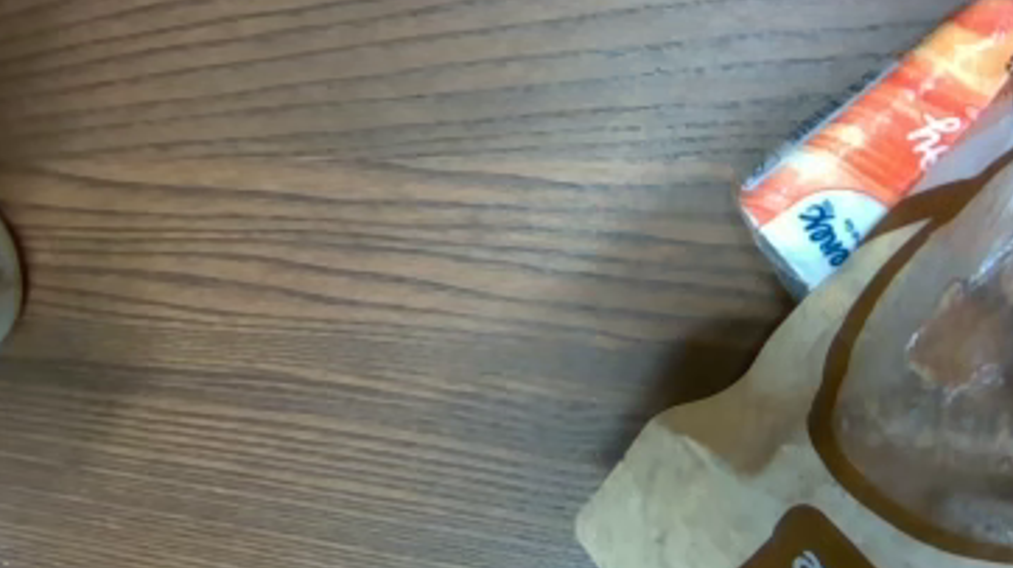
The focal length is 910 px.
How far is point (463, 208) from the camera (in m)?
0.278
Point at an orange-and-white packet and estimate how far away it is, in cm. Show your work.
Pixel: (838, 177)
Edge pixels: (860, 93), (930, 165)
Size in the image = √((930 - 860)² + (165 - 93)²) = 100 px
Real size ≈ 2.4 cm
Depth = focal length · real size / size in the image = 910 · 2.4 / 100 = 21.8 cm
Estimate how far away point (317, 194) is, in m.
0.293
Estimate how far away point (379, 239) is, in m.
0.289
